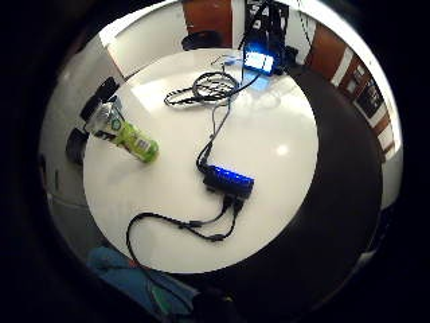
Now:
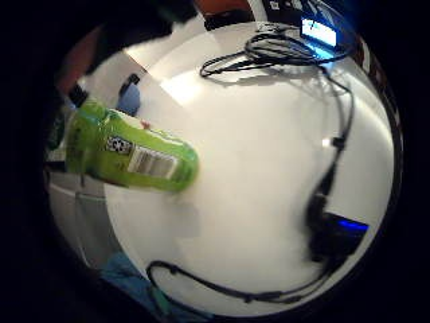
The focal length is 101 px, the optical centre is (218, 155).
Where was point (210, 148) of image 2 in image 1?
[166, 141]
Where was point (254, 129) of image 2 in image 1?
[184, 133]
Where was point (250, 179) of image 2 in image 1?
[180, 152]
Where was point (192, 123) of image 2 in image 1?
[159, 129]
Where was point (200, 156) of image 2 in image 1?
[159, 147]
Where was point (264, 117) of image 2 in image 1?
[189, 128]
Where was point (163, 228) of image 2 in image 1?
[140, 182]
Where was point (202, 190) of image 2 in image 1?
[161, 158]
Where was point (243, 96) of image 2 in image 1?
[184, 117]
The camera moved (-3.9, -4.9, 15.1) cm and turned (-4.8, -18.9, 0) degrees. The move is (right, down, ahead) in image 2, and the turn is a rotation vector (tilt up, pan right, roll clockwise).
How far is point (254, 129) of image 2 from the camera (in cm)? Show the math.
Match in image 1: (184, 133)
Lens distortion: small
Corrected for the turn = (184, 133) rotated by (4.8, 18.9, 0) degrees = (218, 125)
Shift in x = 218 - 254 = -36 px
Pixels from centre = 218 - 218 = 0 px
Depth = (focal length · move right - pixels from centre · move ahead) / shift = (101 · (-3.9) - 0 · 15.1) / (-36) = (-393.9 - 0) / (-36) = -393.9 / (-36) = 10.9 cm
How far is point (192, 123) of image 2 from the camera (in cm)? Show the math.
Match in image 1: (159, 129)
Lens distortion: too large to triangulate
Depth ≈ 13.4 cm
